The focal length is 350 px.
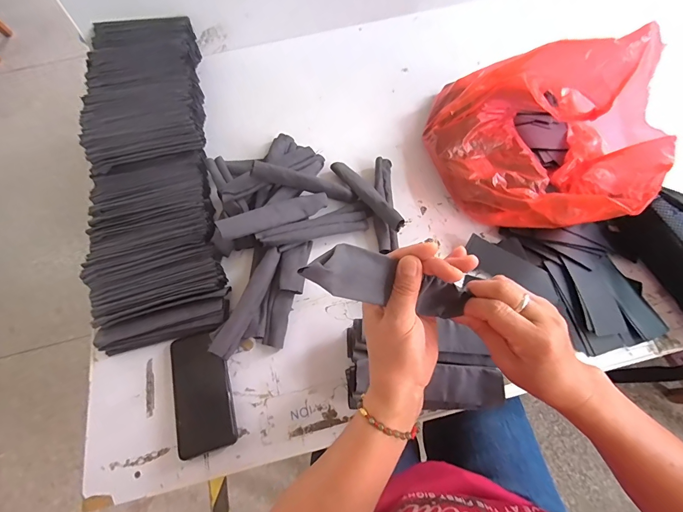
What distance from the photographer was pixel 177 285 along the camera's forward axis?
531mm

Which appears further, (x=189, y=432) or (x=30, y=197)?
(x=30, y=197)

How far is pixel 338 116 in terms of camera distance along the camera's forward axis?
2.493ft

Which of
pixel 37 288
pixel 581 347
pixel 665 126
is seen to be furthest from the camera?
pixel 37 288

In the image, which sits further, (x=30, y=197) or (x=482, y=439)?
(x=30, y=197)

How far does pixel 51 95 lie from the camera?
6.624ft

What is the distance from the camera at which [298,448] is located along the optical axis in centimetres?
47.5

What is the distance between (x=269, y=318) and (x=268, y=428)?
0.152m

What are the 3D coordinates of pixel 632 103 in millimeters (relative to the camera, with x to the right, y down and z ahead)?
(450, -236, 541)

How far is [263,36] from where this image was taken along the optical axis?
2.754ft

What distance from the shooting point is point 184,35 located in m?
0.723

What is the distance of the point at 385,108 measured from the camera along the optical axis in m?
0.747

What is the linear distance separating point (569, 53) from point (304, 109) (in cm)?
50.1

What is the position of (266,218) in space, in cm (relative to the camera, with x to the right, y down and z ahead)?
(-12.1, -6.0, 56.6)

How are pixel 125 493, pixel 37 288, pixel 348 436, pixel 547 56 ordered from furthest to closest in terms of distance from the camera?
pixel 37 288, pixel 547 56, pixel 125 493, pixel 348 436

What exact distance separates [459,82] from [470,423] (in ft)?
1.986

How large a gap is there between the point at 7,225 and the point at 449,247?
2025 mm

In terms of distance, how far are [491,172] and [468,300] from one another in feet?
1.159

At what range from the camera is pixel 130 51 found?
0.702m

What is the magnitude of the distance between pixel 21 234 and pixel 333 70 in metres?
1.668

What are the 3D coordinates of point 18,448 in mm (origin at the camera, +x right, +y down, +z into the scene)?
(-1125, 672, 1220)

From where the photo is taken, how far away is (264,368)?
522 mm
